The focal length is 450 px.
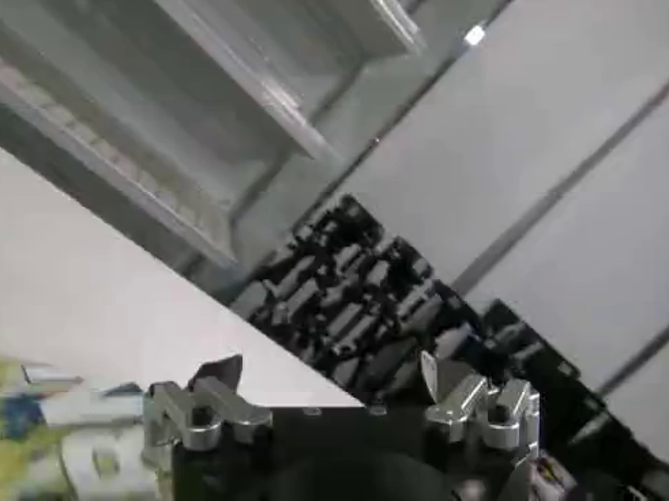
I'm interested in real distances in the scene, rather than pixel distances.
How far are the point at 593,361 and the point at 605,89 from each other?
1481mm

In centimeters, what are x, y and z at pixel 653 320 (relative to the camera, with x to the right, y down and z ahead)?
(178.6, 39.5, 260.4)

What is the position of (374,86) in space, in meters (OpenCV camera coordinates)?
(0.107, -0.452, 1.251)

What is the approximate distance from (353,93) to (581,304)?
1769 mm

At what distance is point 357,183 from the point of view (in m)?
1.788

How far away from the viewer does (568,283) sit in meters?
2.320

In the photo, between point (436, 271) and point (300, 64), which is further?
point (436, 271)

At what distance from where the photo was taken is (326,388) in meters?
0.732

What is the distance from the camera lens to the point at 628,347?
2.630m

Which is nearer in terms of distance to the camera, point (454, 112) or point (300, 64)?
point (300, 64)

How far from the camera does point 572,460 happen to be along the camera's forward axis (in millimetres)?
2009

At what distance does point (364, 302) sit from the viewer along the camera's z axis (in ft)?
4.843

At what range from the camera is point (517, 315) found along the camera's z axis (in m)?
2.296

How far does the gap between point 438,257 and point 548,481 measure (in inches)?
42.29

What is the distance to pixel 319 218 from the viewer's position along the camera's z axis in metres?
1.515

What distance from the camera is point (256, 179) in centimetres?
142.9

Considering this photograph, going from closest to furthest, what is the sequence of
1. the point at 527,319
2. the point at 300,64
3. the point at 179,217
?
the point at 179,217, the point at 300,64, the point at 527,319

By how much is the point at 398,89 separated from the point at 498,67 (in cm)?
91.2

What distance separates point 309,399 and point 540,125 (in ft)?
5.724

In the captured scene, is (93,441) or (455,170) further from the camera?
(455,170)

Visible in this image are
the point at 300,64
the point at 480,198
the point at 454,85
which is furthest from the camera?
the point at 480,198

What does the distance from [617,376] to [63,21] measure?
313.2 centimetres

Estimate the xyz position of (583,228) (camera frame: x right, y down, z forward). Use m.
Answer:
(1.191, -0.107, 2.214)
